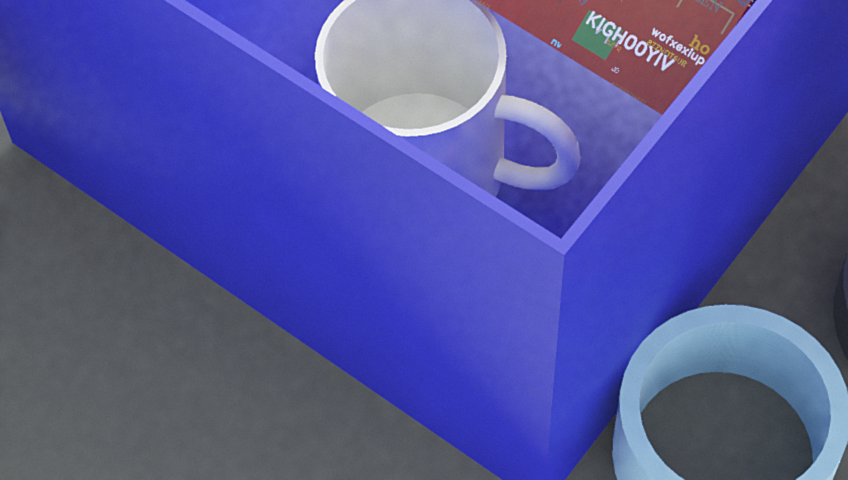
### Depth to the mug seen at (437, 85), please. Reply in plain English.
The distance between the lens and the mug seen at (437, 85) is 91.0 cm.

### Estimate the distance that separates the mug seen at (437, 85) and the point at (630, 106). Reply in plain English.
The distance of the mug seen at (437, 85) from the point at (630, 106) is about 9.0 cm.

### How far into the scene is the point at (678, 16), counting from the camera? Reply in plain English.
From the viewpoint of this photo, the point at (678, 16) is 79.8 cm away.

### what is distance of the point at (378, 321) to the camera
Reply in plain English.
In this image, the depth of the point at (378, 321) is roughly 78.6 cm.

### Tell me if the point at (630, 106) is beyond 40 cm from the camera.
Yes.

